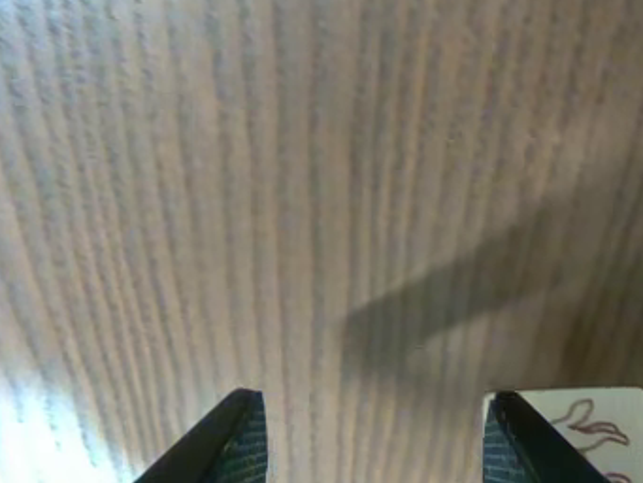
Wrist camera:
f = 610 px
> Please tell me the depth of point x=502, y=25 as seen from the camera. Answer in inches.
2.9 in
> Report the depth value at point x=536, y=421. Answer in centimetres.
8.0 cm
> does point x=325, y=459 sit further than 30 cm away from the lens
Nope
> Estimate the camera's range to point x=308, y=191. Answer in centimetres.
9.4 cm
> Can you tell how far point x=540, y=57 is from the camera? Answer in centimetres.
7.6 cm
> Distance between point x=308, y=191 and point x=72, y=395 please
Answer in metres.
0.077 m
